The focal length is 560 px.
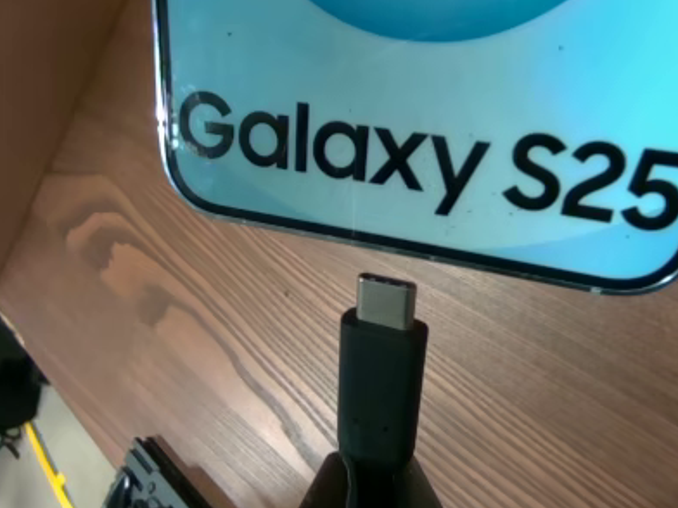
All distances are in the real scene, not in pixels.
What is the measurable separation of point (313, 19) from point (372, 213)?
0.080 feet

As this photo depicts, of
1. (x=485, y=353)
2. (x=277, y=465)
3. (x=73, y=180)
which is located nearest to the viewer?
(x=485, y=353)

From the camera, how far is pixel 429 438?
0.395m

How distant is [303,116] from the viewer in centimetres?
7.2

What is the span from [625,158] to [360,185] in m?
0.031

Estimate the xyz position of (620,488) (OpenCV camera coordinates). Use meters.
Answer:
(0.169, 0.141, 0.321)

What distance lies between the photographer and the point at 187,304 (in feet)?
1.867

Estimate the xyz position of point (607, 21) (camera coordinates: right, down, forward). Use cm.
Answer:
(2.8, -2.4, 5.7)

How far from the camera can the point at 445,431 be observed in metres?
0.389

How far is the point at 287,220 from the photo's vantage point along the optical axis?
7.7 centimetres

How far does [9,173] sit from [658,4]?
83.6 centimetres

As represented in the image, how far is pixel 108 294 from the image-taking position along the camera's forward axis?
2.124 feet

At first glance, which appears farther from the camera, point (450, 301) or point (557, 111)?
point (450, 301)

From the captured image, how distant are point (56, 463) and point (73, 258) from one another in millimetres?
1665

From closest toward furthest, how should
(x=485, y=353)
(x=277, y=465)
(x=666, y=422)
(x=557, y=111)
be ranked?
(x=557, y=111)
(x=666, y=422)
(x=485, y=353)
(x=277, y=465)

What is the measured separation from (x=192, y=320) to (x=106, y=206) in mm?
217

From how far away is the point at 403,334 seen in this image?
0.083 m

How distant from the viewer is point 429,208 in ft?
0.228

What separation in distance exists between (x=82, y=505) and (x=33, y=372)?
0.497 meters

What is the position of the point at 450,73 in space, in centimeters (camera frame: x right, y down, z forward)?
(1.3, -2.1, 6.4)

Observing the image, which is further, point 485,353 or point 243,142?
point 485,353

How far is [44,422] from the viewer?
2.126 m

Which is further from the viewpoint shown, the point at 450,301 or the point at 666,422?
the point at 450,301
